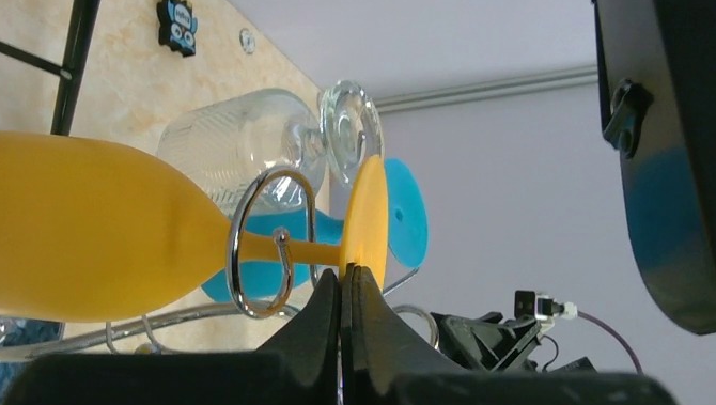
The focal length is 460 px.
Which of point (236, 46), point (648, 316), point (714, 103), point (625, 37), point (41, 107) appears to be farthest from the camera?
point (648, 316)

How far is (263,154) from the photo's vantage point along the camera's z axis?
0.237 metres

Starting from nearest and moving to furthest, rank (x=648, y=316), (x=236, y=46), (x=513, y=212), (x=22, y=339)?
(x=22, y=339)
(x=236, y=46)
(x=648, y=316)
(x=513, y=212)

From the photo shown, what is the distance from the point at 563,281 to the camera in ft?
2.952

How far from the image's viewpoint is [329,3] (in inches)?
28.97

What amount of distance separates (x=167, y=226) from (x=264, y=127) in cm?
11.9

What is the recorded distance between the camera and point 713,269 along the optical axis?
8.8 centimetres

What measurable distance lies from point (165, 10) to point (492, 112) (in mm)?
692

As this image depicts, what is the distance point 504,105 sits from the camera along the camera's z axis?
3.299 ft

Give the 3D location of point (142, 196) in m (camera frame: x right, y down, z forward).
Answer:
(-0.059, -0.002, 0.124)

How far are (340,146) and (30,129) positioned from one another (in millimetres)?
343

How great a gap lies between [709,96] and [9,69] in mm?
492

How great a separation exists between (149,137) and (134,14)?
0.143m

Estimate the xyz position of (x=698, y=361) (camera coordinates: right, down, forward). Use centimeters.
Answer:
(58.7, 27.5, 79.3)

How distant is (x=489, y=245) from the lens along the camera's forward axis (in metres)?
0.963

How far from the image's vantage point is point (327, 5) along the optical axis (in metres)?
0.744

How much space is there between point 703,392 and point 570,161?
0.464 metres

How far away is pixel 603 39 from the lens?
0.495ft

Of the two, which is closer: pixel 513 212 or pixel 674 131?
pixel 674 131

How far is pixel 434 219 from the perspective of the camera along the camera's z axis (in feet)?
3.330

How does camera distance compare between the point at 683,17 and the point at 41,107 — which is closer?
the point at 683,17

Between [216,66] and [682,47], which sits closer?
[682,47]

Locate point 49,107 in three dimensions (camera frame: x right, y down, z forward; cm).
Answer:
(-29.2, -9.0, 42.9)
